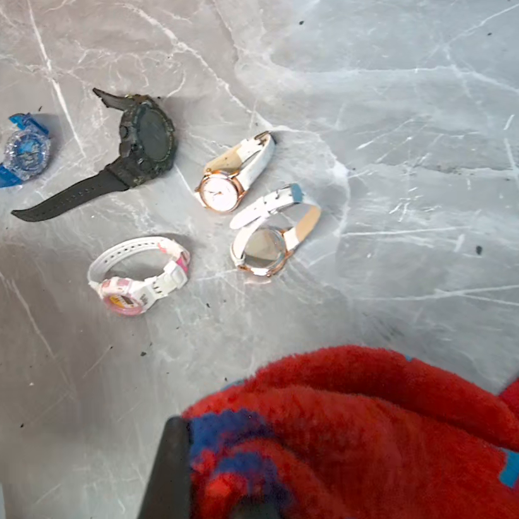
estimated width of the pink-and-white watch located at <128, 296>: 2.4 inches.
